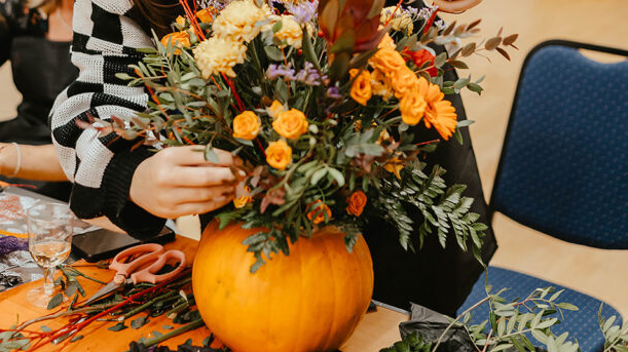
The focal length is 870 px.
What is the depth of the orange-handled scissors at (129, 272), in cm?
115.8
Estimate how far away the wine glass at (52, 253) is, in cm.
116.5
